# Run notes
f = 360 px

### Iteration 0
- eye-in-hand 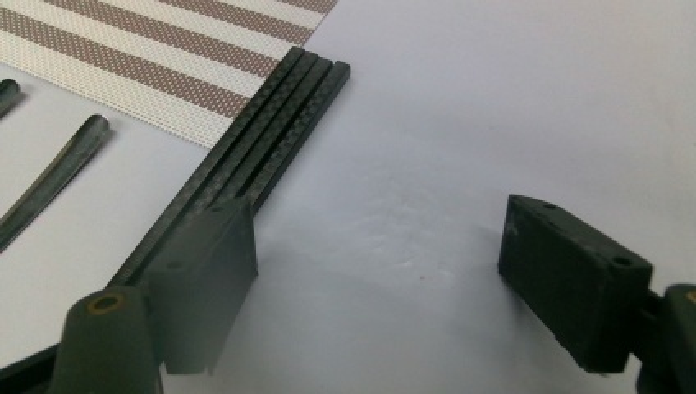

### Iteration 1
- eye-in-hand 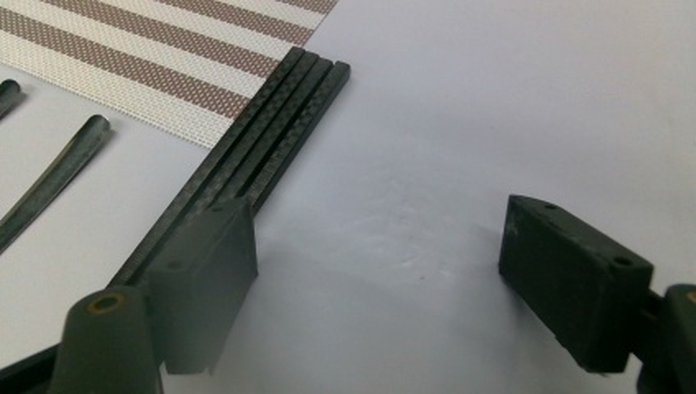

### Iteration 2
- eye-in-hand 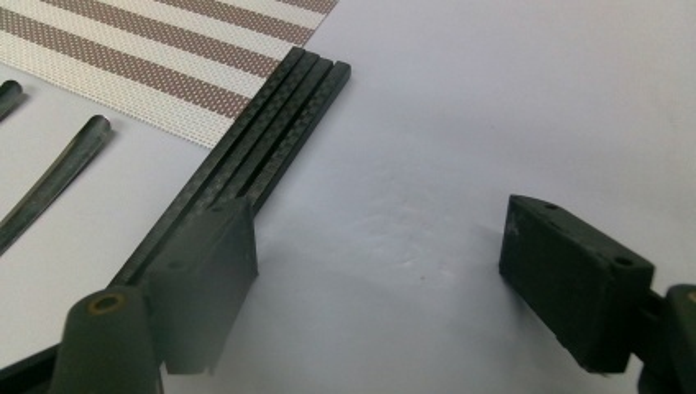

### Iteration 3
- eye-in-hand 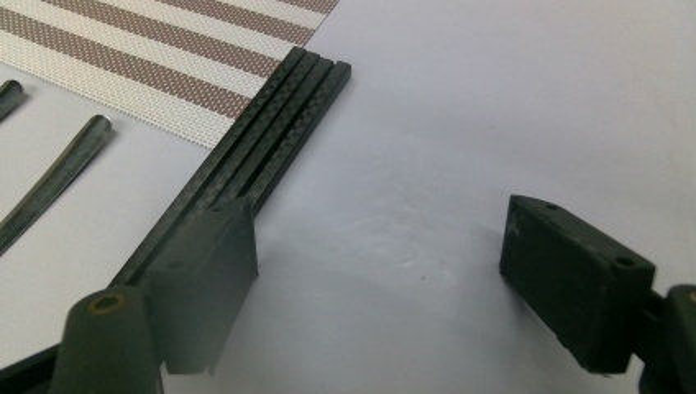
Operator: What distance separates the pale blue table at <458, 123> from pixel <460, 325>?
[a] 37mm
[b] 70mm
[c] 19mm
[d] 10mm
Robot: [b]
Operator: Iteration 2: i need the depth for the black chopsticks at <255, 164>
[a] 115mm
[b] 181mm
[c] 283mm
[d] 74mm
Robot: [a]
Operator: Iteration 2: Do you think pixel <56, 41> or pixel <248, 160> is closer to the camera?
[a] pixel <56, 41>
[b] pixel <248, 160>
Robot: [b]
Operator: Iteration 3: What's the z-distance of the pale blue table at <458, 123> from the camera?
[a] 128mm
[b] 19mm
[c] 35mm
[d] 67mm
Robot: [a]
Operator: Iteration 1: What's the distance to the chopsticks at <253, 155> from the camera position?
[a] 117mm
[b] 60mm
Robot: [a]
